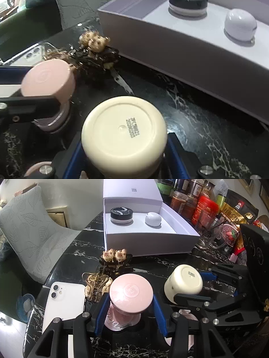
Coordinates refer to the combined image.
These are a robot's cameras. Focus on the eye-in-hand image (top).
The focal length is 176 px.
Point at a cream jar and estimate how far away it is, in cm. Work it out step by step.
Location: (124, 135)
Edges: (83, 126), (164, 151)
Size in the image = √((164 − 83)² + (151 − 126)²) = 85 px
Real size ≈ 5.1 cm
Distance = focal length × real size ÷ size in the image = 176 × 5.1 ÷ 85 = 10.6 cm
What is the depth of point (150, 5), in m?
0.265
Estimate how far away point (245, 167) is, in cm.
11.5
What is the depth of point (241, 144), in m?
0.129
